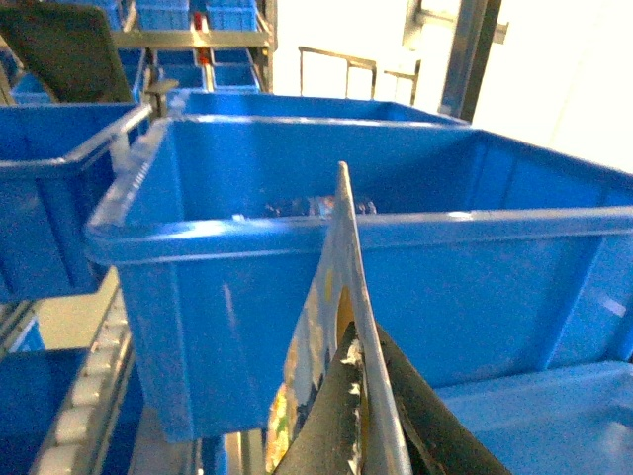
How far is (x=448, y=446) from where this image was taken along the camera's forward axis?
0.207ft

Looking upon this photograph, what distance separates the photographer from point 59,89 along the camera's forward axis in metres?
1.45

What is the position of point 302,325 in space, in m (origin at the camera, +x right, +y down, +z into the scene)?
(-0.011, 0.037, 0.187)

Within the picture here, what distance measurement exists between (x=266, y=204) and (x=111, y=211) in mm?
353

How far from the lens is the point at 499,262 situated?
0.914 ft

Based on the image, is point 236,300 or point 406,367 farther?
point 236,300

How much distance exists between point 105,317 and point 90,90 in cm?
134.8

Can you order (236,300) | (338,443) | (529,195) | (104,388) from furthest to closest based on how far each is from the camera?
(529,195), (104,388), (236,300), (338,443)

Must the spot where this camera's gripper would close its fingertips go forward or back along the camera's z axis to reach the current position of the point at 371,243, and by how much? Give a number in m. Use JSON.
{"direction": "forward", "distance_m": 0.129}

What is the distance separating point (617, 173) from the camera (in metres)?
0.41

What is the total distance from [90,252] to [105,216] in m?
0.03

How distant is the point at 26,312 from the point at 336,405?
59.0 cm

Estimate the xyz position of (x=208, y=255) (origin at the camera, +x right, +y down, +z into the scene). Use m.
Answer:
(-0.061, 0.005, 0.206)

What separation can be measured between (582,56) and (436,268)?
1.44 metres

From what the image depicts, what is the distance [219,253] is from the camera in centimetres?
20.7

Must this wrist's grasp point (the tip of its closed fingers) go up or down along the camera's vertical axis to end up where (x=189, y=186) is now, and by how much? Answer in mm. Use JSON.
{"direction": "up", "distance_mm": 103}

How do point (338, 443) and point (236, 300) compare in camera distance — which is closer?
point (338, 443)

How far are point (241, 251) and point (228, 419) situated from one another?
0.14 meters

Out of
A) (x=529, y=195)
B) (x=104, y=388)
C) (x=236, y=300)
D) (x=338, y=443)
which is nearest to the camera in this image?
(x=338, y=443)

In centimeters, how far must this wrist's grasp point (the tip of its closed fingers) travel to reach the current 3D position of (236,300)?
14.3

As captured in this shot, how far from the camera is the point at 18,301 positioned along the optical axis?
479mm

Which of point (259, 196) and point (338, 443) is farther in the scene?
point (259, 196)

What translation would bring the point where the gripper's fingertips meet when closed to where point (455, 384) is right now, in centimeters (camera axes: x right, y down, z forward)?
(9.9, 9.3, 23.2)

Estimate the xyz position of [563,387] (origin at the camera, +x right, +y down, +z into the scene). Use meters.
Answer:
(0.207, 0.123, 0.346)

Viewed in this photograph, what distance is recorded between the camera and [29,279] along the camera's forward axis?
0.47 meters

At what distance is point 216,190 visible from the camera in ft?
1.79

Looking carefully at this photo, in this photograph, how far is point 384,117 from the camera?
0.90m
